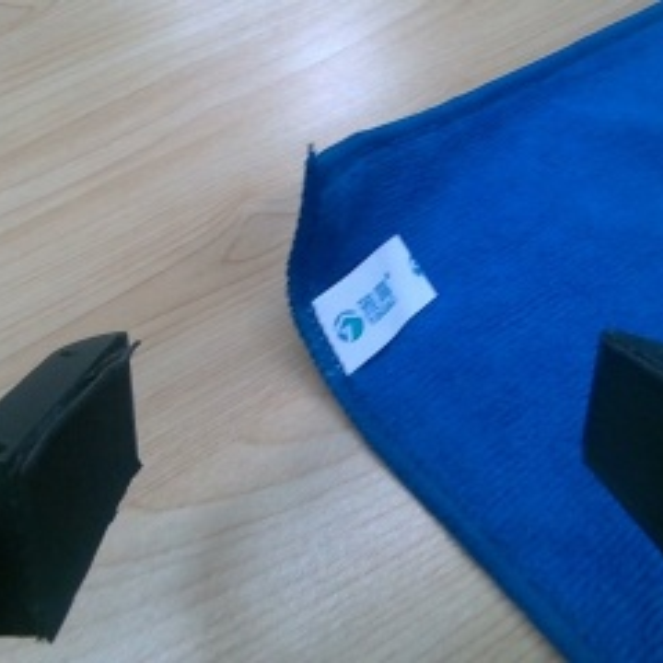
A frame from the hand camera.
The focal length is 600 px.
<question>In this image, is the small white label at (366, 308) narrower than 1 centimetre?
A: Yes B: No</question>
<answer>B</answer>
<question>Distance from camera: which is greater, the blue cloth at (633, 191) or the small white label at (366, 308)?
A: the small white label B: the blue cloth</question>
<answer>B</answer>
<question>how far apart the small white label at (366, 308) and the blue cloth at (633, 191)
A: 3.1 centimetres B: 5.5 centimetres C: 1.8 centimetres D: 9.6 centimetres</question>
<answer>D</answer>
